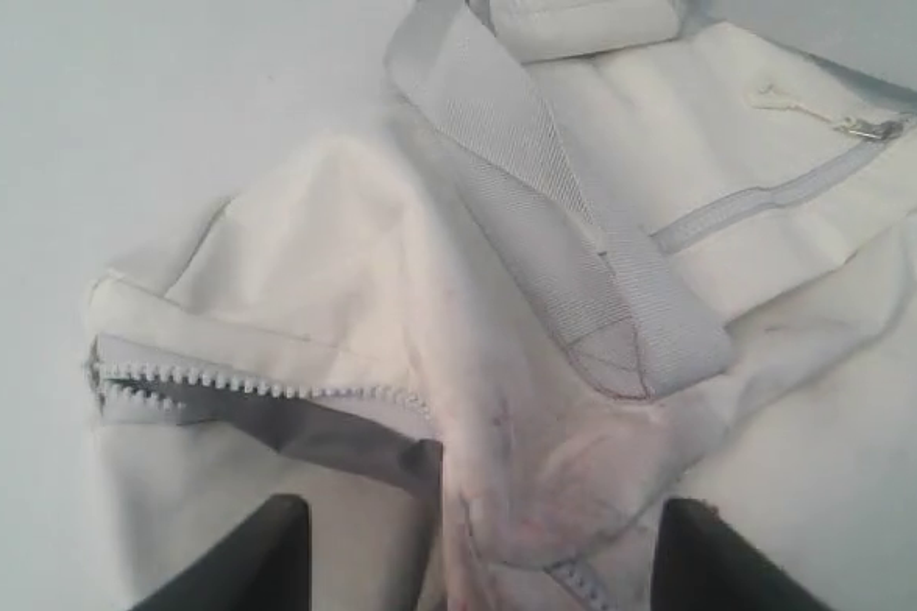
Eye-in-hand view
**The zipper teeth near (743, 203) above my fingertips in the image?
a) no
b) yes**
b

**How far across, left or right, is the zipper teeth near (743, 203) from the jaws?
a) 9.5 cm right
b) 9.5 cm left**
a

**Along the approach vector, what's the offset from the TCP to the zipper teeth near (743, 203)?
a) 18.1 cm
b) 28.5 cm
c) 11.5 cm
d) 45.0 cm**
a

